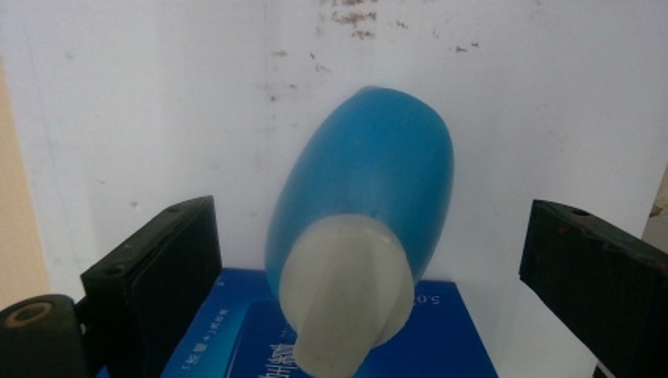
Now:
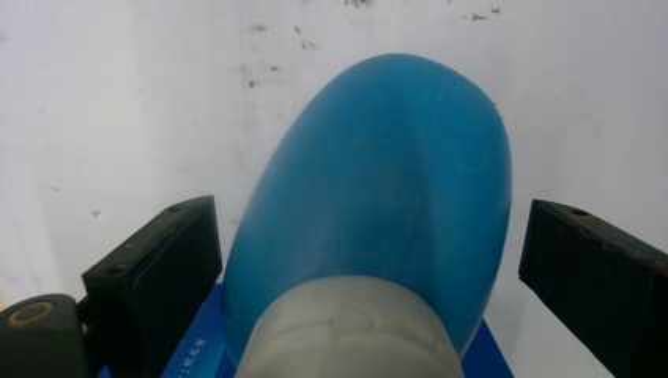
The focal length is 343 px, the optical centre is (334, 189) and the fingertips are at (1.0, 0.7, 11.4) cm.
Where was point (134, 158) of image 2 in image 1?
[171, 157]
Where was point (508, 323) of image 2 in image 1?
[488, 311]
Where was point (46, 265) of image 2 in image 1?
[88, 248]
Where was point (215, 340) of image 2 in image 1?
[236, 311]
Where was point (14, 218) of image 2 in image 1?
[65, 206]
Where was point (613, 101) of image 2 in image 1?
[573, 121]
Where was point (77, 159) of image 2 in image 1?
[123, 158]
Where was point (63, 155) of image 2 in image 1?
[111, 153]
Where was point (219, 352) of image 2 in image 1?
[238, 322]
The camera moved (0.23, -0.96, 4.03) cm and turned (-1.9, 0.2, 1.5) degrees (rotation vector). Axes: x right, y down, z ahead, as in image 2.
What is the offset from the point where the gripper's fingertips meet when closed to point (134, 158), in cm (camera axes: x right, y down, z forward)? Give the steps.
Match in image 1: (171, 157)
Lens distortion: small
Corrected for the turn = (171, 157) rotated by (1.9, -0.2, -1.5) degrees = (168, 150)
Shift in x = 168 - 134 = 34 px
Pixels from centre = 168 - 334 = -166 px
Depth = (focal length · move right - pixels from centre · move ahead) / shift = (343 · 0.23 - (-166) · 4.03) / 34 = (78.89 - (-668.98)) / 34 = 747.87 / 34 = 22.0 cm
Right of the camera = (x - centre x) · depth / focal length = (134 - 334) · 22.0 / 343 = -12.8 cm
Down from the camera = (y - centre y) · depth / focal length = (158 - 189) · 22.0 / 343 = -2.0 cm
From the fingertips = (right, down, depth) - fingertips = (-12.8, -2.0, 22.0) - (1.0, 0.7, 11.4) = (-13.8, -2.7, 10.6) cm
Between the fingers? no
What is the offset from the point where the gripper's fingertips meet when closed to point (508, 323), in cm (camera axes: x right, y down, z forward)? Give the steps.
Match in image 1: (488, 311)
Lens distortion: small
Corrected for the turn = (488, 311) rotated by (1.9, -0.2, -1.5) degrees = (488, 294)
Shift in y = 294 - 323 = -29 px
Pixels from centre = 294 - 189 = 105 px
Depth = (focal length · move down - pixels from centre · move ahead) / shift = (343 · (-0.96) - 105 · 4.03) / (-29) = (-329.28 - 423.15) / (-29) = -752.43 / (-29) = 25.9 cm
Right of the camera = (x - centre x) · depth / focal length = (508 - 334) · 25.9 / 343 = 13.1 cm
Down from the camera = (y - centre y) · depth / focal length = (323 - 189) · 25.9 / 343 = 10.1 cm
From the fingertips = (right, down, depth) - fingertips = (13.1, 10.1, 25.9) - (1.0, 0.7, 11.4) = (12.1, 9.4, 14.5) cm
Between the fingers? no
